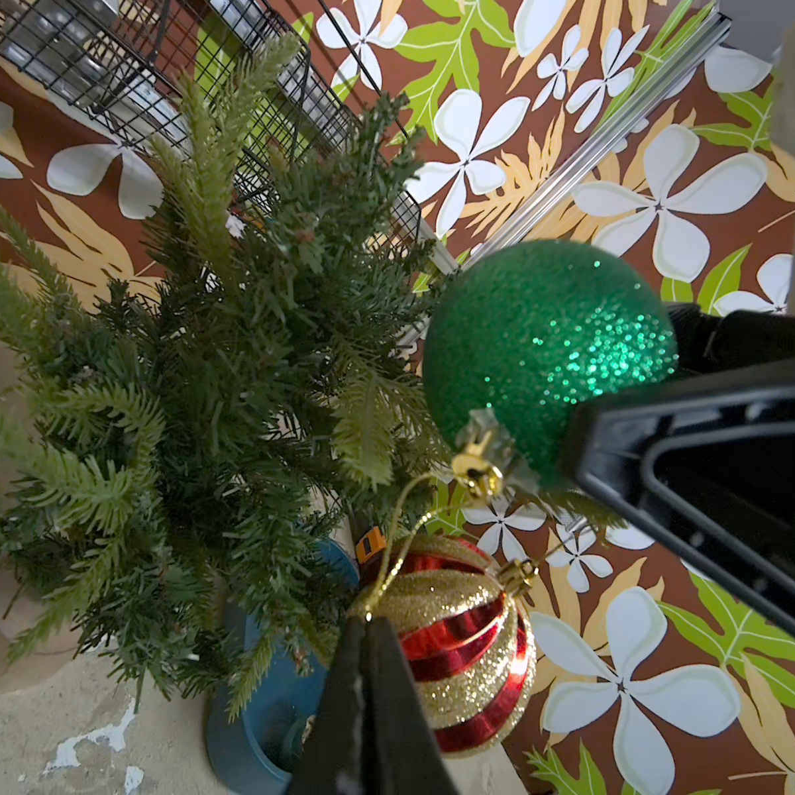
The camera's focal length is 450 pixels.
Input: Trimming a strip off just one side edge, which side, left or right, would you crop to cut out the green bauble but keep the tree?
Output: Right
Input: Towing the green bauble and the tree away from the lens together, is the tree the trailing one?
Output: No
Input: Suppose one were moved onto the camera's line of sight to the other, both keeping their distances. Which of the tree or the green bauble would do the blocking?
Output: The green bauble
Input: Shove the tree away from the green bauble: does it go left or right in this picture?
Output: Left
